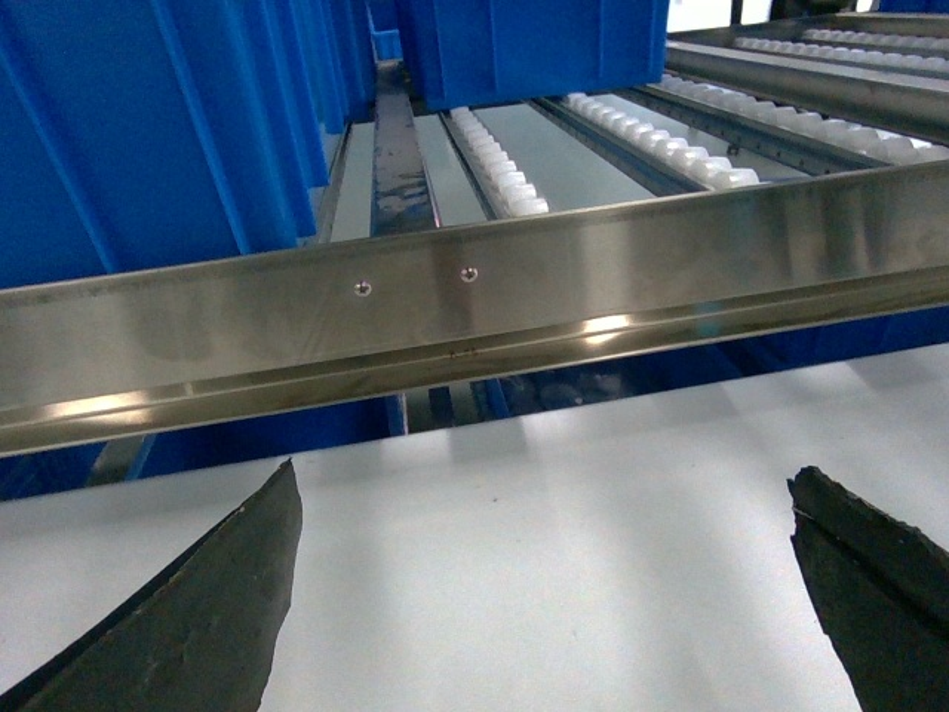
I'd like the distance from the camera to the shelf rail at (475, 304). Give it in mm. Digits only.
324
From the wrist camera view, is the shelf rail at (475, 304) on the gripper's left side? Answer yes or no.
Yes.
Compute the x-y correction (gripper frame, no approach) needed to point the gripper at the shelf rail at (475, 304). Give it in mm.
left by 13, down by 66
